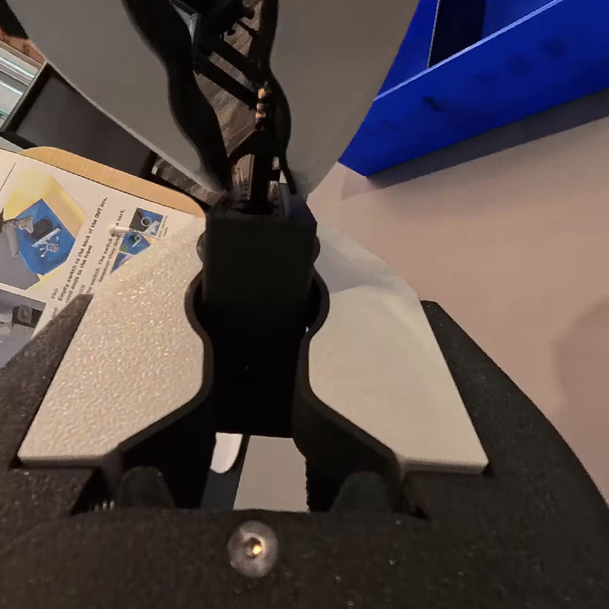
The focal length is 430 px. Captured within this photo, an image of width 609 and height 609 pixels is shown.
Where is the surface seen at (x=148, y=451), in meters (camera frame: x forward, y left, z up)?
(0.067, 0.025, -0.022)

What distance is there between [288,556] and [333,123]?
71mm

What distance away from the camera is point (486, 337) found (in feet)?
1.103

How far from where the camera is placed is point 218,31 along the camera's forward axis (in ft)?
8.298

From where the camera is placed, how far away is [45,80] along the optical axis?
83.1cm

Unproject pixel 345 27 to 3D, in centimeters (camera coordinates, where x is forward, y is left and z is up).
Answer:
(6.5, -0.7, 4.5)

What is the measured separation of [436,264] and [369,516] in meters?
0.354

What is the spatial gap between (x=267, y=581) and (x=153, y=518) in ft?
0.050

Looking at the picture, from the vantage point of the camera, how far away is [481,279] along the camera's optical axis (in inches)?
13.93

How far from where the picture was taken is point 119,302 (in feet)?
0.290

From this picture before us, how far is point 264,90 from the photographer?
0.320 ft

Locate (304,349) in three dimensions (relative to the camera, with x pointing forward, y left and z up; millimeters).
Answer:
(84, 1, -8)

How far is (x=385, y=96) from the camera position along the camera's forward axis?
35.2 centimetres

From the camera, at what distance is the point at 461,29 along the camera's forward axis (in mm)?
401

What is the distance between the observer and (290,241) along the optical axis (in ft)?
0.286
